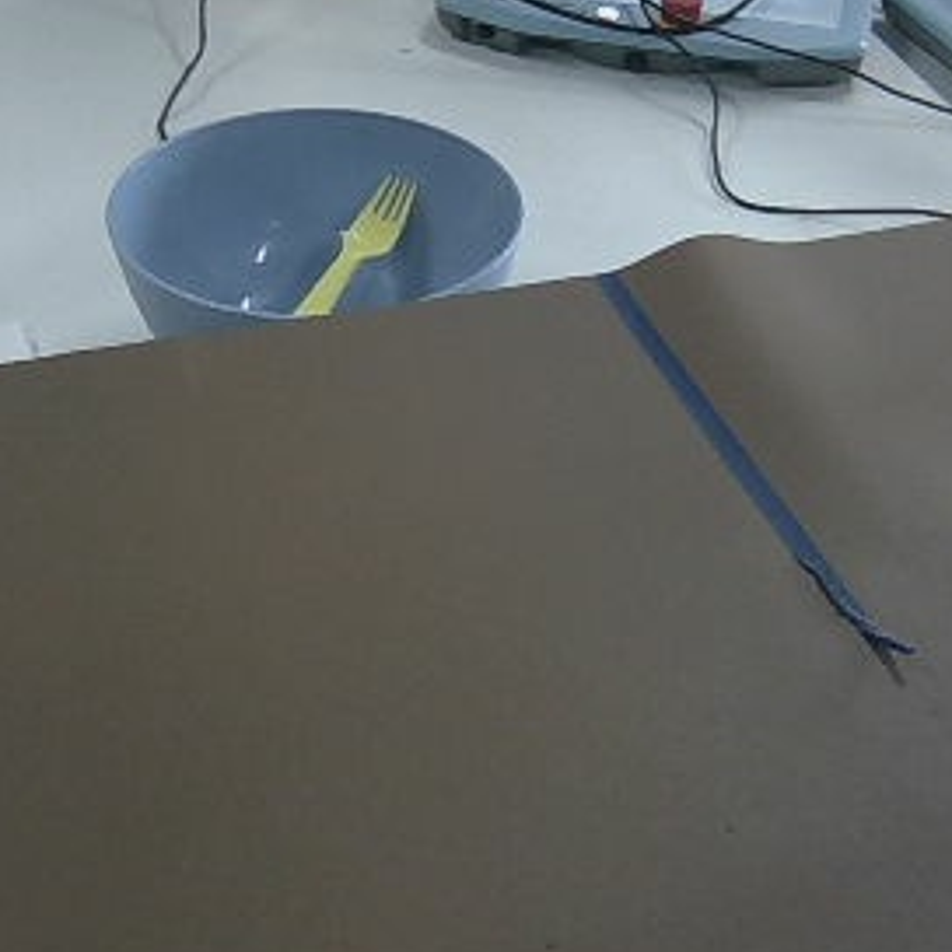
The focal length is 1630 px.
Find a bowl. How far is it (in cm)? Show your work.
Position in the image: (229, 215)
Edges: (109, 237), (515, 186)
Apparent span = √((515 - 109)² + (237 - 186)²) = 409 px
True span ≈ 19.6 cm
Distance from the camera = focal length × true span / apparent span = 1630 × 19.6 / 409 = 78.1 cm
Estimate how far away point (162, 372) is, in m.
0.650
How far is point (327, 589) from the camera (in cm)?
55.5
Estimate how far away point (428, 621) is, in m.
0.544
